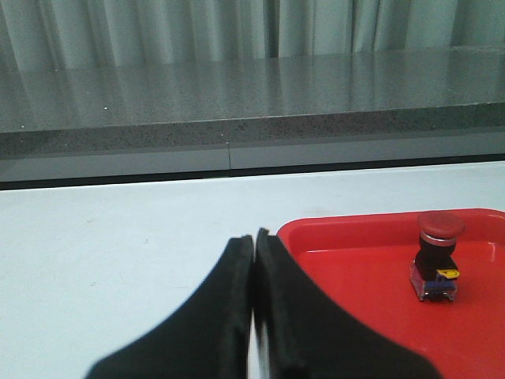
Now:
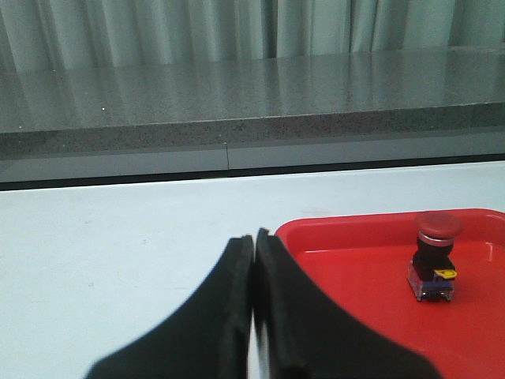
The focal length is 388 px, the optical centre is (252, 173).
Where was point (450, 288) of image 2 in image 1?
[453, 288]
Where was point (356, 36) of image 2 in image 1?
[358, 36]
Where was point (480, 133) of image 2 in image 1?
[482, 133]
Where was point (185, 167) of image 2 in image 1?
[186, 167]
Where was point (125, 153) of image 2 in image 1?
[126, 153]
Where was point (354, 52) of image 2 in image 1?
[356, 52]
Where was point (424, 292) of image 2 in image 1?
[426, 292]
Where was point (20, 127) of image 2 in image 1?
[22, 126]
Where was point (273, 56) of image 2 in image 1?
[275, 56]
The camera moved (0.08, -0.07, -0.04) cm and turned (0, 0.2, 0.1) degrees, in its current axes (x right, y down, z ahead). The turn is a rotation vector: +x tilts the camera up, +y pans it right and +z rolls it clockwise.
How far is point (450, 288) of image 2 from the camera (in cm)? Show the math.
Match in image 1: (453, 288)
Lens distortion: small
Corrected for the turn = (453, 288) rotated by (0, -0.2, -0.1) degrees = (451, 287)
Parallax in x = 451 − 450 = 1 px, too small to triangulate
Depth ≈ 34.2 cm
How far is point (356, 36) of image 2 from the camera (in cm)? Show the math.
Match in image 1: (358, 36)
Lens distortion: small
Corrected for the turn = (358, 36) rotated by (0, -0.2, -0.1) degrees = (356, 36)
Parallax in x = 356 − 356 = 0 px, too small to triangulate
Depth ≈ 105.9 cm
